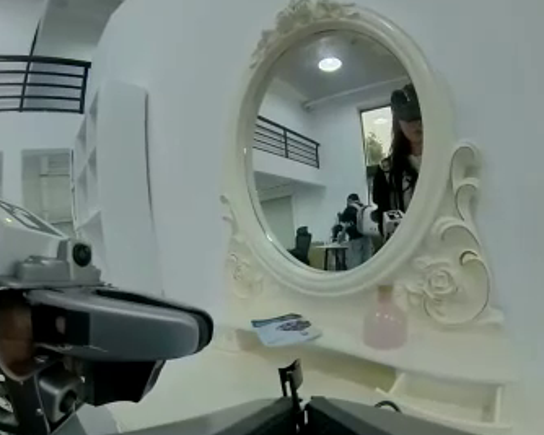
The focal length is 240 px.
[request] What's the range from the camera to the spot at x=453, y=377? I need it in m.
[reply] 0.226 meters
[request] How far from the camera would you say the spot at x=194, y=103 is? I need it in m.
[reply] 0.921 meters
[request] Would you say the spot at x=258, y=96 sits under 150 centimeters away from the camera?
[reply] Yes
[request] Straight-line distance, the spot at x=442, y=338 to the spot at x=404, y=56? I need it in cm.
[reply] 51.6 centimeters
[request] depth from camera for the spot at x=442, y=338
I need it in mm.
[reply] 323 millimeters
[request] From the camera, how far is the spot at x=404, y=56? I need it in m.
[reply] 0.399 meters
